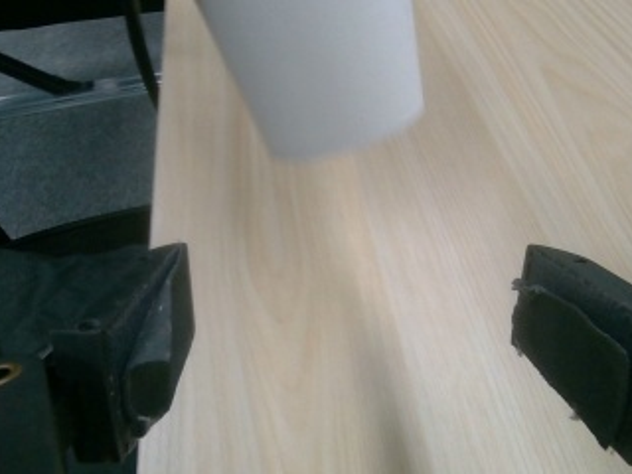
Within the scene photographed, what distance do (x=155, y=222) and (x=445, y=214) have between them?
0.149m

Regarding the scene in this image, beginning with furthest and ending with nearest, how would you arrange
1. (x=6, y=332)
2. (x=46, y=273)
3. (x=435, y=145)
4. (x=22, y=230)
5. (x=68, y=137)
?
(x=68, y=137), (x=22, y=230), (x=46, y=273), (x=6, y=332), (x=435, y=145)

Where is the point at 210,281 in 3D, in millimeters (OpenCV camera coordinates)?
(-50, 21, 203)

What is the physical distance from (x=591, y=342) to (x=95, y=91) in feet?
4.610

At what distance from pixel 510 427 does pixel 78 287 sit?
305 mm

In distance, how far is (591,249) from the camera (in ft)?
0.647

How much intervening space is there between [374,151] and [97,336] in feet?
0.651

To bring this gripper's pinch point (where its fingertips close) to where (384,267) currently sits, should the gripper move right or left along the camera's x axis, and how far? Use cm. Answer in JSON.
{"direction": "right", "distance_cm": 2.3}

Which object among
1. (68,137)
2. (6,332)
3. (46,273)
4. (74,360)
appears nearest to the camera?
(74,360)

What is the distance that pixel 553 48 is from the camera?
27.6 centimetres

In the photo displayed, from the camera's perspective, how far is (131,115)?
1.158 meters

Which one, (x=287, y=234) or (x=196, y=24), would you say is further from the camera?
(x=196, y=24)

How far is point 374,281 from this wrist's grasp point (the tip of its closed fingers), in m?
0.087

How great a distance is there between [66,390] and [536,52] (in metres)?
0.311

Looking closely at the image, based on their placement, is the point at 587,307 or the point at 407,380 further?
the point at 407,380

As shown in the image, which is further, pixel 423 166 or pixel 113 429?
pixel 423 166

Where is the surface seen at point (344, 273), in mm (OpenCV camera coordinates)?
(13, 17, 200)

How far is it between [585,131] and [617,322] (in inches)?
8.14

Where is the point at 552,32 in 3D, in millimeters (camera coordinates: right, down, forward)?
(157, -136, 284)

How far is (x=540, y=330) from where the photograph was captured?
86 millimetres

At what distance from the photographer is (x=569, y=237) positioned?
0.661 ft

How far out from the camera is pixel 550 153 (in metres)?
0.229

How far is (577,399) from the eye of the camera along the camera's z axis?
7.6 centimetres

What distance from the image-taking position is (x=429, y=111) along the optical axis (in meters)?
0.253

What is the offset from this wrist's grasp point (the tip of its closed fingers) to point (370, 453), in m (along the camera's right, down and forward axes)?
(0.012, 0.074, 0.047)

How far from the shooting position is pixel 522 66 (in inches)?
10.58

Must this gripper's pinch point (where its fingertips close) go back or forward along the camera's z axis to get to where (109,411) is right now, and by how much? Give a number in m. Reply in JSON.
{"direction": "back", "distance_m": 0.048}
